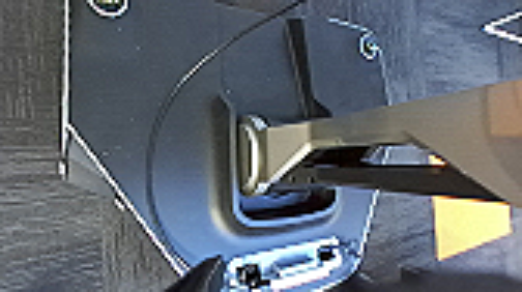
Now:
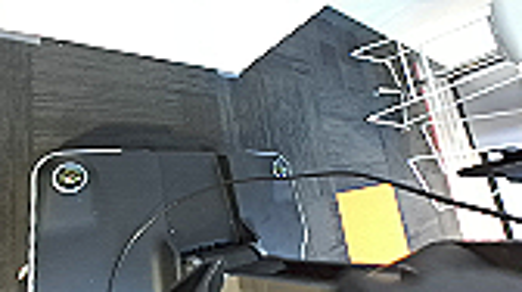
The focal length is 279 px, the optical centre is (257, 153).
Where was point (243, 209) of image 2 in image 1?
[317, 86]
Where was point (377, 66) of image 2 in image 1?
out of view
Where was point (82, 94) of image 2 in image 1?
out of view
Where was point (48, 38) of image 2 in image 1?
out of view
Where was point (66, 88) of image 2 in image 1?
out of view
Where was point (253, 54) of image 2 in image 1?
out of view
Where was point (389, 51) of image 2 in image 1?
out of view
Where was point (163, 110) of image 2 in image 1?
out of view
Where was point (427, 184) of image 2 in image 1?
out of view
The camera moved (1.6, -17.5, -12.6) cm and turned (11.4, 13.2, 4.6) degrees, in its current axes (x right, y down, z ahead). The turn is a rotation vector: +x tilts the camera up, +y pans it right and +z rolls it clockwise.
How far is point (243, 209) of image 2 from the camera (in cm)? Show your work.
In image 1: (317, 86)
Lens distortion: small
With the camera's turn undone = (317, 86) rotated by (-11.4, -13.2, -4.6) degrees = (248, 142)
Parallax in y = 142 - 209 = -67 px
Pixels from centre = 142 - 153 = -11 px
Depth = (focal length · move down - pixels from centre · move ahead) / parallax = (279 · (-17.5) - (-11) · (-12.6)) / (-67) = (-4882.5 - 138.6) / (-67) = -5021.1 / (-67) = 74.9 cm
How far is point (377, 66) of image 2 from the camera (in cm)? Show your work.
In image 1: out of view, so can't triangulate
Estimated depth ≈ 220.0 cm
